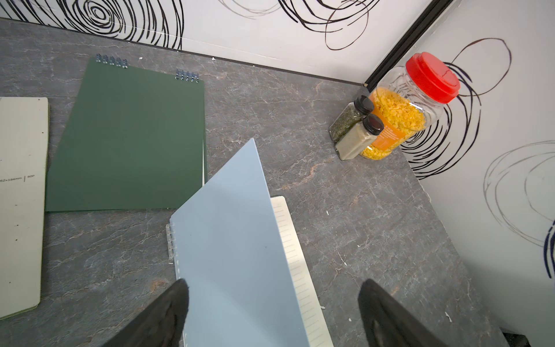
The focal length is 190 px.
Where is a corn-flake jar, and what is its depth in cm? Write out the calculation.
Pixel: (415, 89)
Endpoints: (382, 78), (419, 130)
Apparent span = sqrt((419 - 382)^2 + (130 - 78)^2) = 64 px
Physical span ≈ 13.1 cm
Distance = focal length * physical span / apparent span = 190 * 13.1 / 64 = 38.9 cm
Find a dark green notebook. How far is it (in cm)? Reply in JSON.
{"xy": [130, 160], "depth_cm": 29.3}
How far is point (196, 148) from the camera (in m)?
0.34
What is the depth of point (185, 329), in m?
0.22
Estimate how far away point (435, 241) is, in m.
0.46
